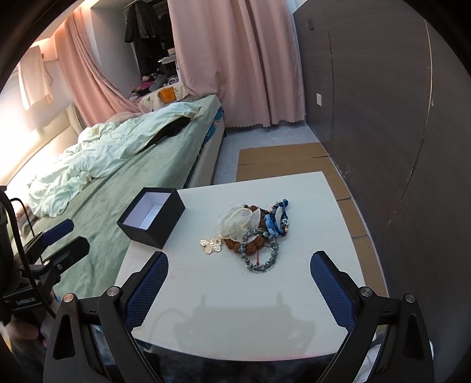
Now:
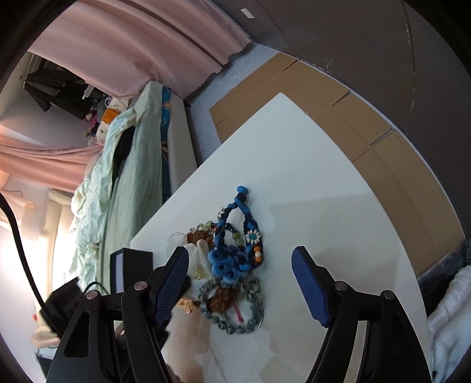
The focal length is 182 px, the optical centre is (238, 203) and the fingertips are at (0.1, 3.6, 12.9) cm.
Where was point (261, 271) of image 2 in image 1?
[282, 239]
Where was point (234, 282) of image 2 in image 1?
[271, 235]
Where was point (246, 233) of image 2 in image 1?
[282, 219]
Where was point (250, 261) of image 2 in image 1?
[282, 230]
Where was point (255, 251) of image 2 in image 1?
[285, 227]
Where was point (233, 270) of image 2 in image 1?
[274, 229]
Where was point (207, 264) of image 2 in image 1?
[258, 221]
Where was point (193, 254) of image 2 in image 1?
[248, 215]
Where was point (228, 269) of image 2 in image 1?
[273, 227]
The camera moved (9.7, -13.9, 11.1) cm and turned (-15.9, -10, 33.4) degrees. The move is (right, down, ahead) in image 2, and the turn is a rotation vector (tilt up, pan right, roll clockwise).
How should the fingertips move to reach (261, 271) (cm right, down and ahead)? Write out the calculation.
Same point in image 1: (282, 239)
Lens distortion: small
Without the rotation = (282, 239) rotated by (15.9, 10, -33.4) degrees = (315, 150)
Disparity in y = 150 - 271 = -121 px
Pixels from centre = 150 - 203 = -53 px
Depth = (focal length · move down - pixels from centre · move ahead) / disparity = (182 · (-13.9) - (-53) · 11.1) / (-121) = (-2529.8 - (-588.3)) / (-121) = -1941.5 / (-121) = 16.0 cm
Right of the camera ≈ 2.2 cm
Down from the camera ≈ 6.4 cm
Offset = (right, down, depth) - fingertips = (2.2, 6.4, 16.0) - (0.1, 3.6, 12.9) = (2.1, 2.8, 3.1) cm
Is that point where the fingertips would close? no
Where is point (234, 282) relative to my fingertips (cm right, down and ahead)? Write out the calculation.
Same point in image 1: (271, 235)
Lens distortion: small
Without the rotation = (271, 235) rotated by (15.9, 10, -33.4) degrees = (302, 153)
Disparity in y = 153 - 282 = -129 px
Pixels from centre = 153 - 203 = -50 px
Depth = (focal length · move down - pixels from centre · move ahead) / disparity = (182 · (-13.9) - (-50) · 11.1) / (-129) = (-2529.8 - (-555)) / (-129) = -1974.8 / (-129) = 15.3 cm
Right of the camera ≈ -0.4 cm
Down from the camera ≈ 7.2 cm
Offset = (right, down, depth) - fingertips = (-0.4, 7.2, 15.3) - (0.1, 3.6, 12.9) = (-0.5, 3.6, 2.4) cm
Is that point where the fingertips would close? no
